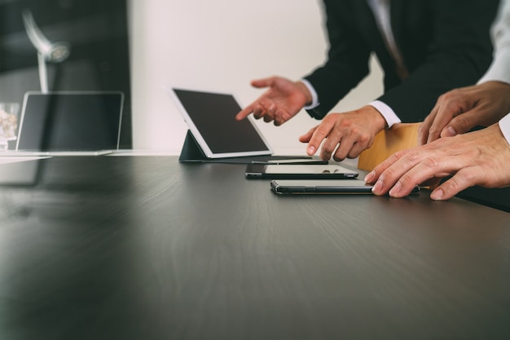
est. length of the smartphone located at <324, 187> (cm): 16
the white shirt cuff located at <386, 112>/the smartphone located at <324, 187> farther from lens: white shirt cuff
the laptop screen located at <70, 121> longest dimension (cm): 29
